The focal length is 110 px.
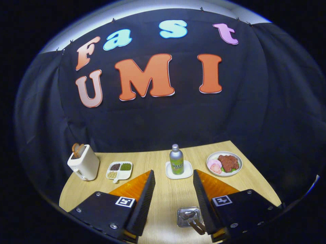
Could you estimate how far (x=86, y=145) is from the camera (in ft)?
1.893

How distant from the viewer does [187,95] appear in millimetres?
659

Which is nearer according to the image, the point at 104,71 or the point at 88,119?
the point at 104,71

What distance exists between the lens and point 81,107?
75.3 cm

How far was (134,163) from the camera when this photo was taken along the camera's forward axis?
646mm

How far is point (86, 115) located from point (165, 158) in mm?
757

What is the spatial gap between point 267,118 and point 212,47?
748 mm

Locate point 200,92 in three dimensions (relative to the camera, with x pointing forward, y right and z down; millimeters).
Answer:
(641, 230, -212)

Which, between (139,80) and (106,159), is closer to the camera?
(139,80)

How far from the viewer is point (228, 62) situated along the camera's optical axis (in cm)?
52.8

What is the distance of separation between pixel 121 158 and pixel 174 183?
16.72 inches

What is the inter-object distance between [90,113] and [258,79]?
52.80 inches

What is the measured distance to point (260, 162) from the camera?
2.191ft

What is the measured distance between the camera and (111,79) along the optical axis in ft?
2.096

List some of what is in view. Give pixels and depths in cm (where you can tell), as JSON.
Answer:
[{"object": "dark handle", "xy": [197, 226]}, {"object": "wooden table", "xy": [164, 200], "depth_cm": 36.3}]

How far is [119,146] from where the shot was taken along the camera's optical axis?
0.887 metres

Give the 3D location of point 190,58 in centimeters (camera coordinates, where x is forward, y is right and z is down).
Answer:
(55.0, 15.3, -44.1)
